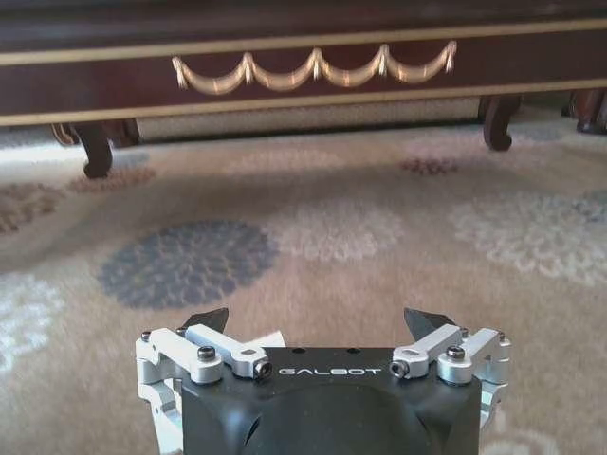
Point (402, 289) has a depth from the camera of 26.0 in.
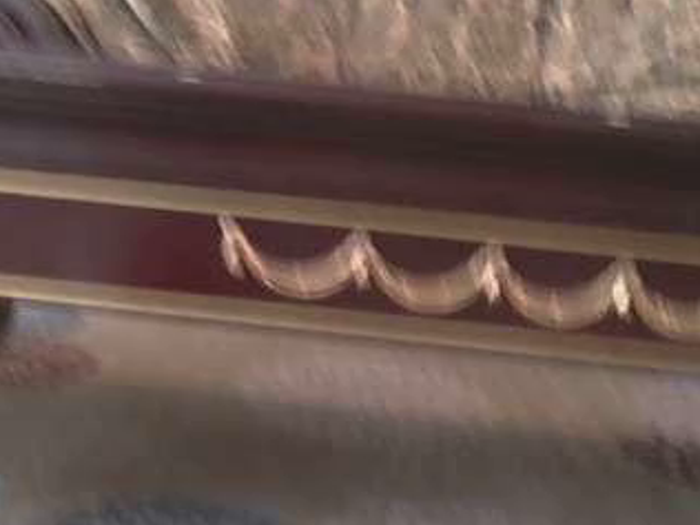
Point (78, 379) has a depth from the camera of 56.2 in.
